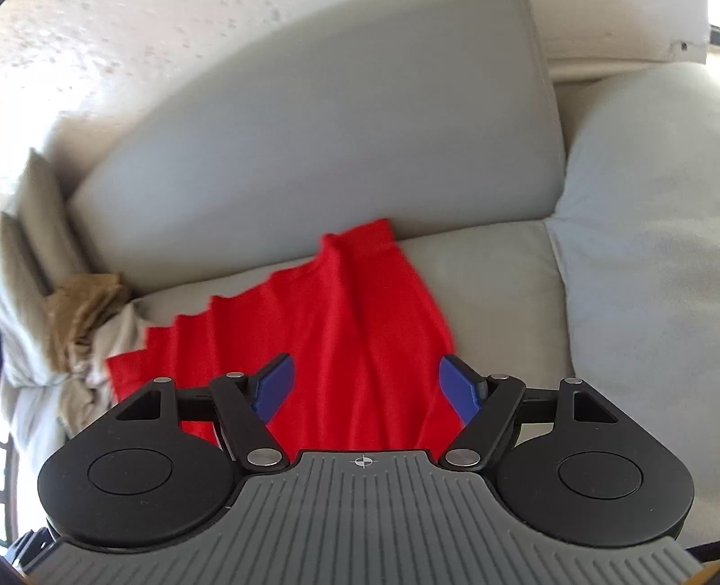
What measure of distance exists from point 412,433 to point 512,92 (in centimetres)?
30.3

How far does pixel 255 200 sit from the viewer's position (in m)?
0.386

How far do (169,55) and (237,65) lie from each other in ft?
0.617

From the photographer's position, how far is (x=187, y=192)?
0.407 meters

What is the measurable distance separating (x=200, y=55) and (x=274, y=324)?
0.401 meters

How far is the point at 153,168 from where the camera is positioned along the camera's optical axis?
398mm

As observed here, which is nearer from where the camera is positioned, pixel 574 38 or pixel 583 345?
pixel 583 345

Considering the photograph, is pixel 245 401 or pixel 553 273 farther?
pixel 553 273

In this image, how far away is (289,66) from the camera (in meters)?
0.280

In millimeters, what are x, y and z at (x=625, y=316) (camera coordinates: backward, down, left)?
(-191, 22, -186)

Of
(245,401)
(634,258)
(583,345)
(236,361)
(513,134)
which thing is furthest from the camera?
(236,361)

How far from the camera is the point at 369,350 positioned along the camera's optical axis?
11.58 inches

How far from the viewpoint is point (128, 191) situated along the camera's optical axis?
0.436 metres

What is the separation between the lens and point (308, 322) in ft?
1.121

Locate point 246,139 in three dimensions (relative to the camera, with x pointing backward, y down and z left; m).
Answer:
(-0.339, -0.167, 0.138)

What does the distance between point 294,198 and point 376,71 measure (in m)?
0.171

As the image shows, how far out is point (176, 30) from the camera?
313 millimetres

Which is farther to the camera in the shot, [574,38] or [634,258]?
[574,38]

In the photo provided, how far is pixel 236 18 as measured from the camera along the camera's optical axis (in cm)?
31.1

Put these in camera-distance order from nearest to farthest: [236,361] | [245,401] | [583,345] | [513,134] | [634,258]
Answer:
1. [245,401]
2. [634,258]
3. [583,345]
4. [513,134]
5. [236,361]

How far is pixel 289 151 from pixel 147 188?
0.883 feet

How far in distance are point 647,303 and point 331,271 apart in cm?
28.8

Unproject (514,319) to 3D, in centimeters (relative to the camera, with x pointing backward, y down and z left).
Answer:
(-26.6, 2.8, -12.4)
